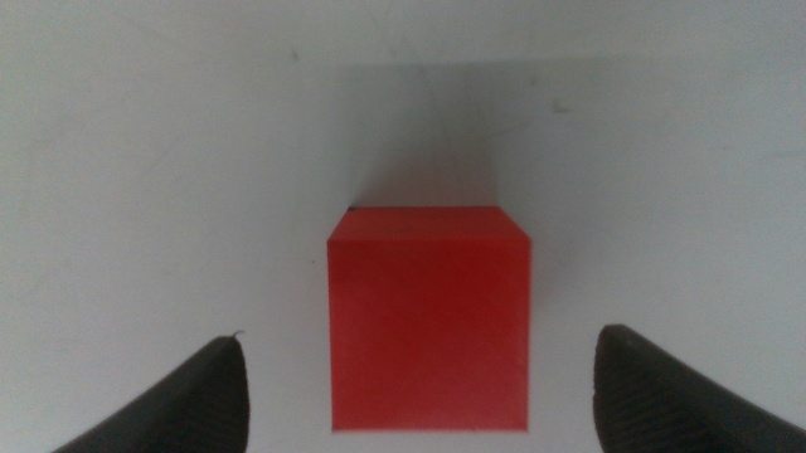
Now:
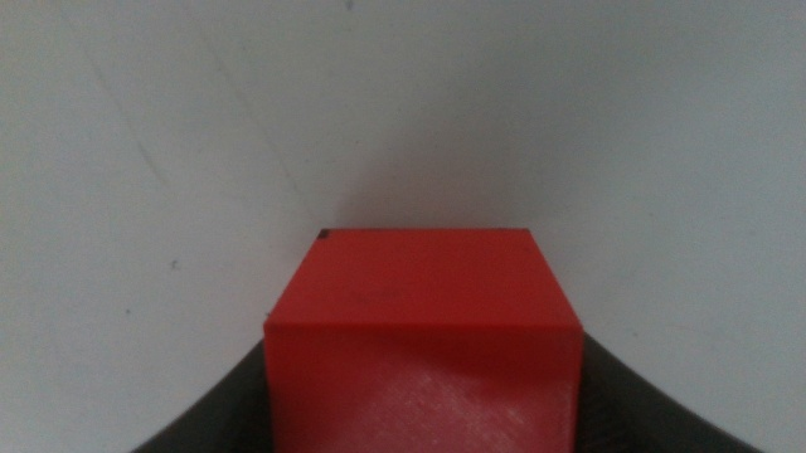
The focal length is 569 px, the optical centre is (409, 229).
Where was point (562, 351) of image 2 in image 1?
on the gripper
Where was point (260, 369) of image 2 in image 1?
on the gripper
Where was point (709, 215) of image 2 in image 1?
out of view
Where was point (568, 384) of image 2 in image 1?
on the gripper
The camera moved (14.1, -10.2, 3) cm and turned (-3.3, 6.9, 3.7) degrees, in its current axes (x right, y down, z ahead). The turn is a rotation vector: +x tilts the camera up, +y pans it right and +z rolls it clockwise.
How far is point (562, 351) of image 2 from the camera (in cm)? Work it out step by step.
Match in image 1: it moves with the camera, so can't triangulate
Estimated depth ≈ 9.4 cm
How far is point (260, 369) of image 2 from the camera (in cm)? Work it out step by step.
Match in image 1: it moves with the camera, so can't triangulate
Estimated depth ≈ 9.8 cm
